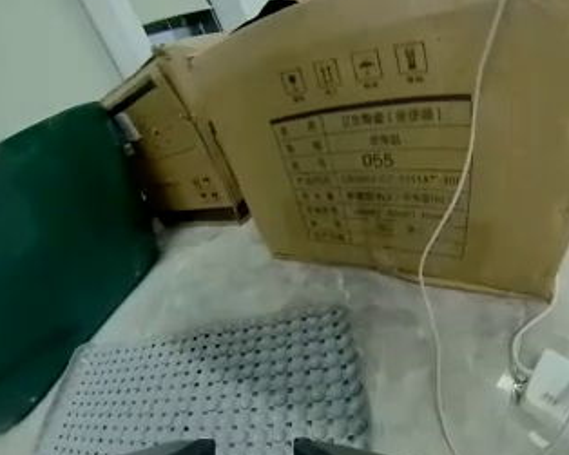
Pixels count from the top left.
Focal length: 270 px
Looking at the point at (410, 376) and the mat near (232, 383), what sits nearer the lens is the point at (410, 376).
Looking at the point at (156, 388) and the point at (104, 67), what sits nearer the lens is the point at (156, 388).
Looking at the point at (102, 377) and the point at (415, 127), what sits nearer the lens is the point at (415, 127).
